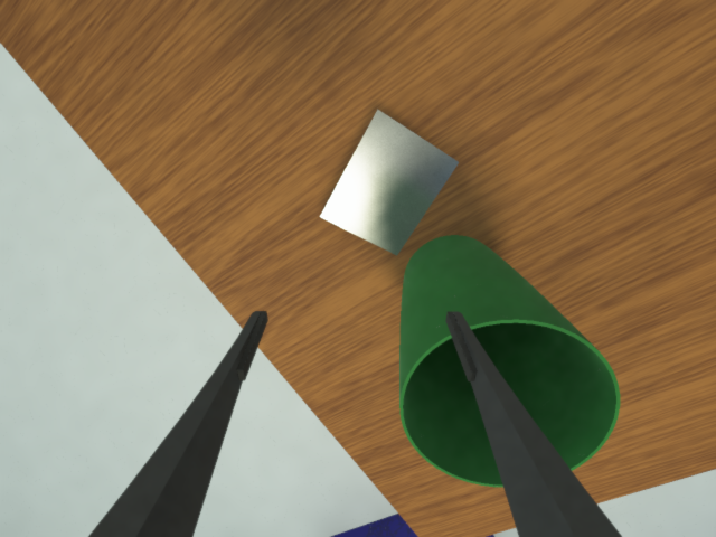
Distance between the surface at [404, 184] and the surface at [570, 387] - 25 cm
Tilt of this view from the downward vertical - 21°
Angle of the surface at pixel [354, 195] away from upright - 76°
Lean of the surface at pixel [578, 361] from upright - 0°
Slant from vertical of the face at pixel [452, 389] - 1°
